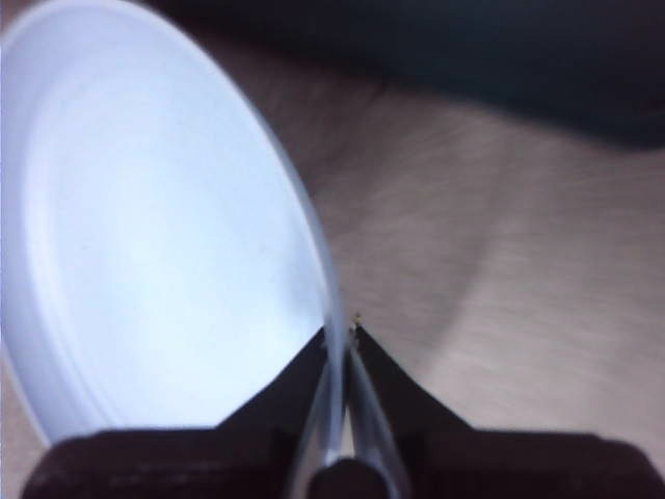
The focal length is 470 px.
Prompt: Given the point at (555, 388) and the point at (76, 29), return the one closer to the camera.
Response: the point at (76, 29)

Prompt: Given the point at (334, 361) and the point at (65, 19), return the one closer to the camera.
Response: the point at (334, 361)

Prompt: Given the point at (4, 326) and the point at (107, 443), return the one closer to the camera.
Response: the point at (107, 443)

